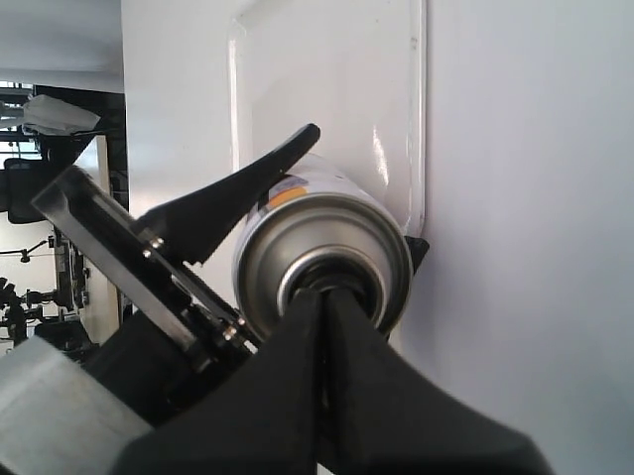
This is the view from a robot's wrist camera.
Prompt: What's the camera depth reading for the tray? (Unit: centimeters) Number only.
Response: 29.5

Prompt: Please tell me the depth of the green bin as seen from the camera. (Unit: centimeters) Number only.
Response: No green bin in view.

Prompt: Depth check: which is nearer the camera, the surface at [143, 373] or the surface at [279, 141]?
Response: surface at [143, 373]

Prompt: For the surface at [412, 42] and the surface at [514, 116], which is farther from the camera?
Response: surface at [412, 42]

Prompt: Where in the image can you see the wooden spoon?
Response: Not in this picture.

